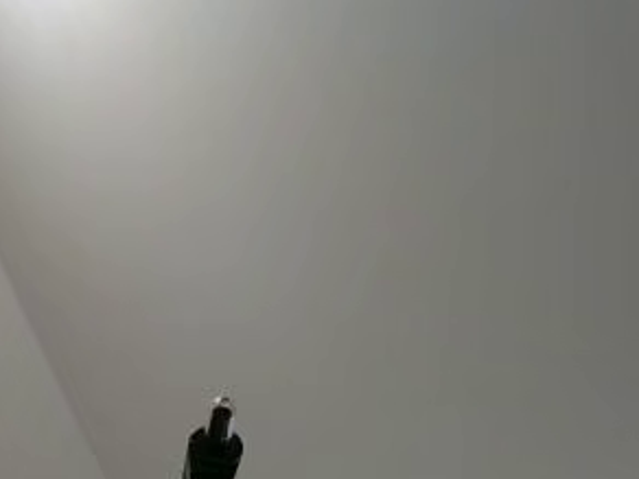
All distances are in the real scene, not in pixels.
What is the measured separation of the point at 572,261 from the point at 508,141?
0.295 feet

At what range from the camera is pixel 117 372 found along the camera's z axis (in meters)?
0.998

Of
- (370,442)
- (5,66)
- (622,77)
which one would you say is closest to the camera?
(622,77)

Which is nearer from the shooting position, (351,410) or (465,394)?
(465,394)

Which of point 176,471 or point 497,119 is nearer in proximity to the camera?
point 497,119

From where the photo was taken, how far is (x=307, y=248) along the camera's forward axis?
0.739 meters

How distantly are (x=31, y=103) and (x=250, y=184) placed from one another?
13.13 inches

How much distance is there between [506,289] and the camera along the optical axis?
62.5 centimetres

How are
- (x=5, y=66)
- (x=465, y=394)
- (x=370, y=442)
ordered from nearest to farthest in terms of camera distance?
(x=465, y=394) → (x=370, y=442) → (x=5, y=66)

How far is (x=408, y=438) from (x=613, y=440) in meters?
0.177

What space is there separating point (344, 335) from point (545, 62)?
0.286 metres

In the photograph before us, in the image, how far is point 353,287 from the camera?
718 millimetres

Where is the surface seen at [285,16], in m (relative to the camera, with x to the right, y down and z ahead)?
(-0.028, -0.175, 0.686)

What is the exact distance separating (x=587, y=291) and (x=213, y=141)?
35.3 centimetres

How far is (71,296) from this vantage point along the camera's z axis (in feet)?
3.332

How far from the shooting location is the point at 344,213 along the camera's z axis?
2.309 ft

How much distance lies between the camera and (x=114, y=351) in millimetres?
987

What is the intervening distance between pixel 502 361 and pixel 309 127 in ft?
0.774

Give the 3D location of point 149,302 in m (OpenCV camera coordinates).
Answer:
(-0.182, 0.068, 0.911)

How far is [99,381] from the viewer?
1031mm

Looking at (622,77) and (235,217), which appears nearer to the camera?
(622,77)

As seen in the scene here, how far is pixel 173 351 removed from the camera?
35.56 inches

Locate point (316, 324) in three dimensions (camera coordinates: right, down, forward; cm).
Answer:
(-0.4, 7.5, 75.7)
